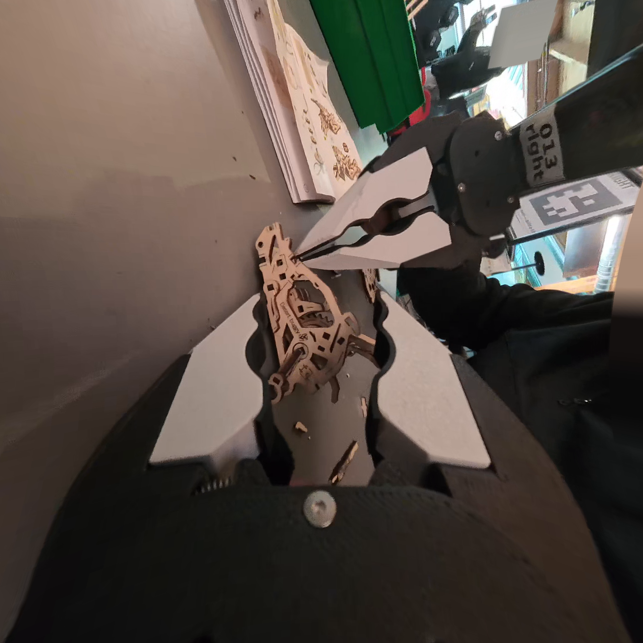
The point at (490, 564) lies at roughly 1.7 inches from the camera.
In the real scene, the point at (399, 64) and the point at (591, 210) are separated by 25.8 inches, point to point.
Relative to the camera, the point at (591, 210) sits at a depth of 26.7 inches.
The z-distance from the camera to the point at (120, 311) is 3.8 inches.
